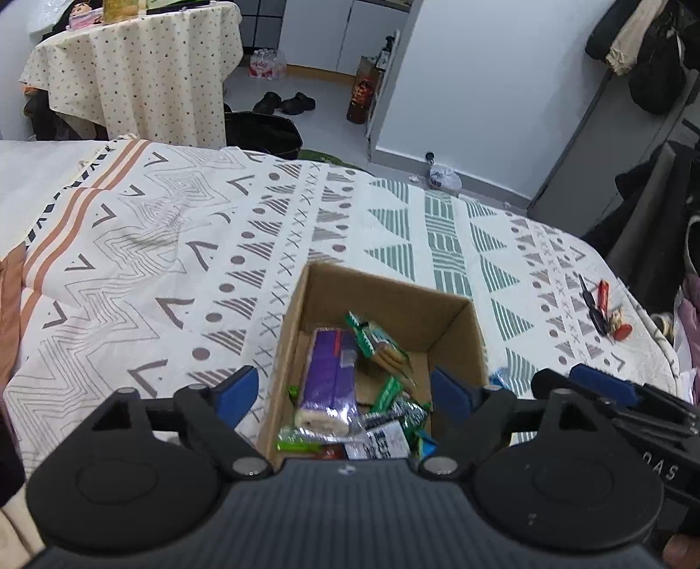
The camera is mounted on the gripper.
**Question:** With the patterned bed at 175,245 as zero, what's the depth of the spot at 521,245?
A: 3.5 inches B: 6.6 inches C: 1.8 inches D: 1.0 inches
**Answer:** B

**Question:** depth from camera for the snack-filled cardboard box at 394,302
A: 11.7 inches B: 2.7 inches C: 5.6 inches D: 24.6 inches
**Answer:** A

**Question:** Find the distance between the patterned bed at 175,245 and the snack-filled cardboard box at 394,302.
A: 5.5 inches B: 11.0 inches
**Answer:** B

